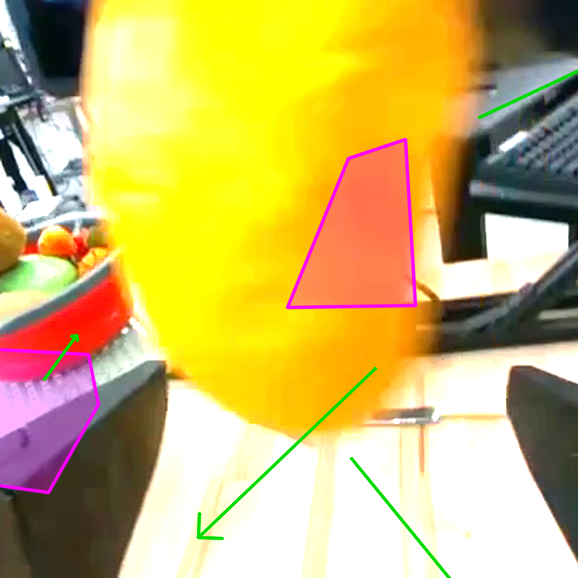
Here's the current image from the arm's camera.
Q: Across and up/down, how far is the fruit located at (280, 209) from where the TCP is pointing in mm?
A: left by 11 / up by 44
